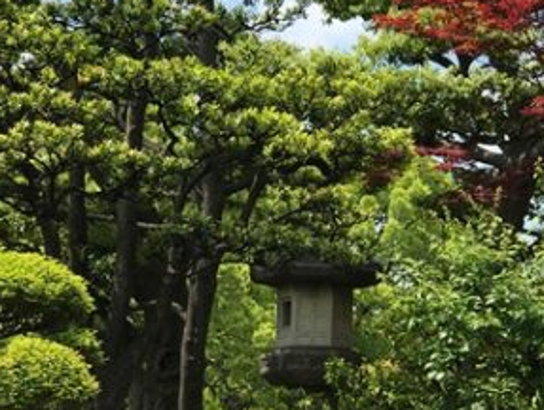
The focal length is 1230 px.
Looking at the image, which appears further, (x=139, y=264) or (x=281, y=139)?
(x=139, y=264)

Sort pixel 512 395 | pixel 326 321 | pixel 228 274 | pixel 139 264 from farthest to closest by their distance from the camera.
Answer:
pixel 228 274 > pixel 139 264 > pixel 326 321 > pixel 512 395

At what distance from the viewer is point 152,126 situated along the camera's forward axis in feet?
60.1

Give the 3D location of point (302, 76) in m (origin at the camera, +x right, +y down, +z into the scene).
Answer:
(0.35, -1.47, 14.21)

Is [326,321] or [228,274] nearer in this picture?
[326,321]

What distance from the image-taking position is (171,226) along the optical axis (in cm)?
1418

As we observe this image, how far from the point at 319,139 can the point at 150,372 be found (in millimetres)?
7749

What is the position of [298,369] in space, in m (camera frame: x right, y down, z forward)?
(0.31, 1.93, 14.41)

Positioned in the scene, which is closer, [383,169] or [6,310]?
[6,310]

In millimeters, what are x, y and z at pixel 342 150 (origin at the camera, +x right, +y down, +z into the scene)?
(818, -629, 14360)

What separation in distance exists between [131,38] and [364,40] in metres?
4.82

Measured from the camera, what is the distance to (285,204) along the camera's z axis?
14.9 metres

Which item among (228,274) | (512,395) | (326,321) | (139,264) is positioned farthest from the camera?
(228,274)

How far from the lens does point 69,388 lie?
36.5 ft

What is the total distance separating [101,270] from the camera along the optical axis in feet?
57.7

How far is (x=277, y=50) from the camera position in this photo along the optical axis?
1519 centimetres

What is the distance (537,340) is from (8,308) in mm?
5103

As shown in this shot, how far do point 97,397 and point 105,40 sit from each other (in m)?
4.21

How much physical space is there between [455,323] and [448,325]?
0.31 feet

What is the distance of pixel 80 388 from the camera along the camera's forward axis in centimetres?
1118

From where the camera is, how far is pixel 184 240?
15.1m

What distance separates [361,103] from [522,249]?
110 inches

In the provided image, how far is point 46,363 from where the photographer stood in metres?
11.1
